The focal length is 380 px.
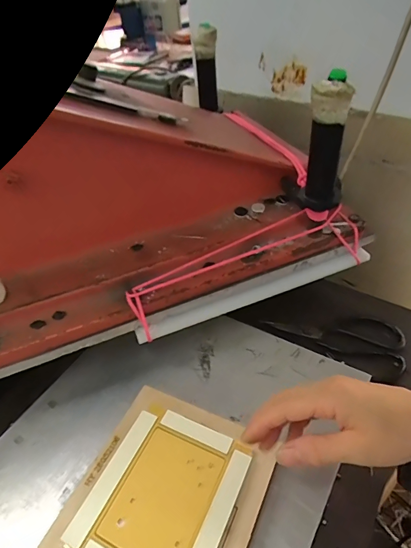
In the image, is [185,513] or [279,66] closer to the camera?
[185,513]

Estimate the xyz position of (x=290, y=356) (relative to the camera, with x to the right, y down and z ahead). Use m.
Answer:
(0.101, 0.099, 0.461)

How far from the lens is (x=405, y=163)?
61.7 cm

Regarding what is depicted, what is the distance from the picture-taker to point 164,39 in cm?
218.9

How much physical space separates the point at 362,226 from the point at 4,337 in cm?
43.9

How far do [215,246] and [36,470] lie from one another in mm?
301

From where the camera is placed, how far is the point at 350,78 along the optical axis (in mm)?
588

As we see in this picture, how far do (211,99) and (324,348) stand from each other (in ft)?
1.44

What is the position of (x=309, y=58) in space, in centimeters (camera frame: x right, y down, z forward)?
(16.5, -34.1, 60.9)

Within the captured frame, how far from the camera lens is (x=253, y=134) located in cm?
54.6

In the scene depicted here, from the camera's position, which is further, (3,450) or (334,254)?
(334,254)

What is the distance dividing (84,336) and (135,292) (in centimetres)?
7.0

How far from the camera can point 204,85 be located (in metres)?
0.63

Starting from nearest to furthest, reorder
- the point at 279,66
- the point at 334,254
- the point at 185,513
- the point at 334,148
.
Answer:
the point at 185,513 < the point at 334,148 < the point at 334,254 < the point at 279,66

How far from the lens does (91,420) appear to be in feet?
1.38

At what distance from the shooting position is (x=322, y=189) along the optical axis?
44.0 centimetres

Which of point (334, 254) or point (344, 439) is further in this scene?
point (334, 254)

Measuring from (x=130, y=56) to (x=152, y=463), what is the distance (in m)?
2.53

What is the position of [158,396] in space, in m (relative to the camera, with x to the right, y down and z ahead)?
(-0.051, 0.131, 0.415)

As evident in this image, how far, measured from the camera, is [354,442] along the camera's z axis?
0.920 ft

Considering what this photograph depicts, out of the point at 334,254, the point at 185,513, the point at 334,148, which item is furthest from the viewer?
the point at 334,254

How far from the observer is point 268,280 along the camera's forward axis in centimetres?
47.0

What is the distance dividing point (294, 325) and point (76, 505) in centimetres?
32.7
